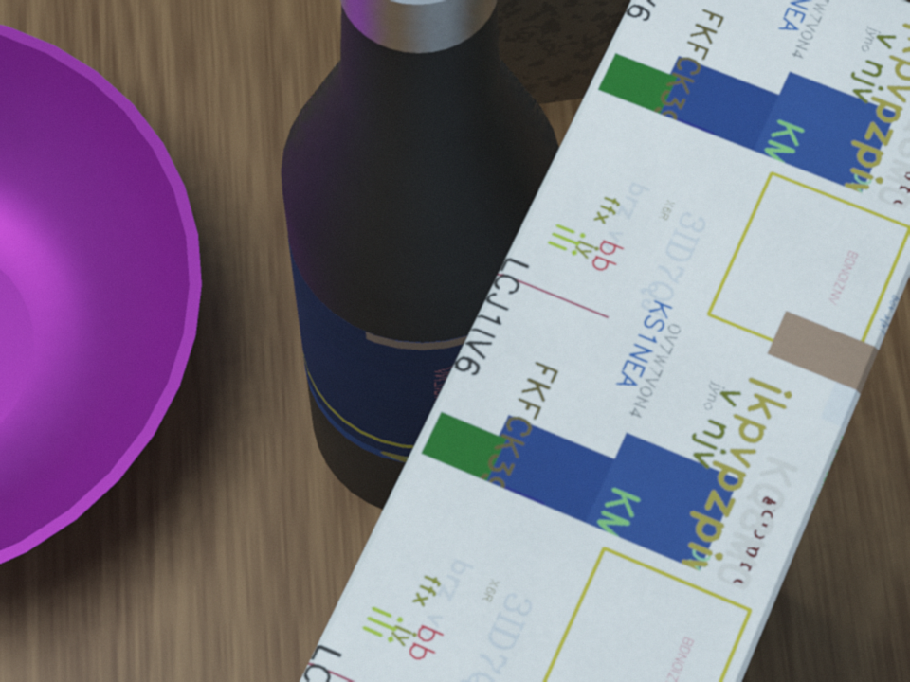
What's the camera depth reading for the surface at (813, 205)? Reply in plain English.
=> The depth is 366 millimeters.
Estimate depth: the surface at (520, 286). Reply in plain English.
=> 360 millimeters, roughly.
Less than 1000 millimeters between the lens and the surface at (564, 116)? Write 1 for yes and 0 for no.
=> 1
